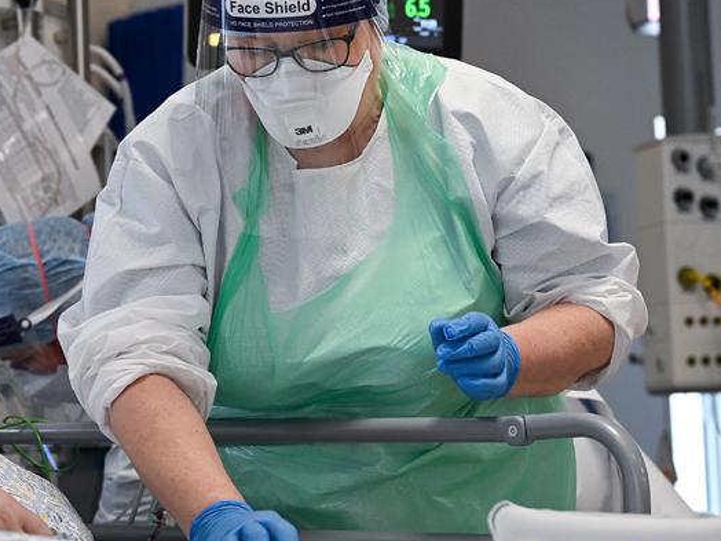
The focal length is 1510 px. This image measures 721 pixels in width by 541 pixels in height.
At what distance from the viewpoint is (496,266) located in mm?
2148

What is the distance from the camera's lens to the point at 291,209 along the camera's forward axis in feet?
6.95

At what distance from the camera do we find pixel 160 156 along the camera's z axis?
2079 millimetres

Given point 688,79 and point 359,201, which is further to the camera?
point 688,79

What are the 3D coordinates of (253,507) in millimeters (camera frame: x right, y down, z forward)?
(-154, 341, 2182)

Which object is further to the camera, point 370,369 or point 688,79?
point 688,79

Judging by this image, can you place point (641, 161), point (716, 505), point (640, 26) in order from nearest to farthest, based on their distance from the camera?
1. point (641, 161)
2. point (640, 26)
3. point (716, 505)

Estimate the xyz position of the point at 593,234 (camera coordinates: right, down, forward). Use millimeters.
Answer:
(313, -48, 2048)

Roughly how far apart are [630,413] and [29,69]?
5.23m

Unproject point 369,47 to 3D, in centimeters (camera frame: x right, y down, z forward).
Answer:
(1, -30, 207)

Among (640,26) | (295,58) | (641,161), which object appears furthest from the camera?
(640,26)

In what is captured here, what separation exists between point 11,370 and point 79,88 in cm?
102

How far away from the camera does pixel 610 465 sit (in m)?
2.95

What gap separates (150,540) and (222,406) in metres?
0.22

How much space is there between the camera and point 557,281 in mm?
2085

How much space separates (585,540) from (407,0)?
2.52 m

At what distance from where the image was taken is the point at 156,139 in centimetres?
209

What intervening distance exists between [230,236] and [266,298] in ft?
0.35

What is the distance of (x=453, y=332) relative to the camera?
187cm

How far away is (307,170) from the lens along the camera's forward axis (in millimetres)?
2124

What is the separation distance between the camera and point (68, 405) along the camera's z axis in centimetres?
347

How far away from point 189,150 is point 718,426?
6283mm

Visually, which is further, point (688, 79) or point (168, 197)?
point (688, 79)
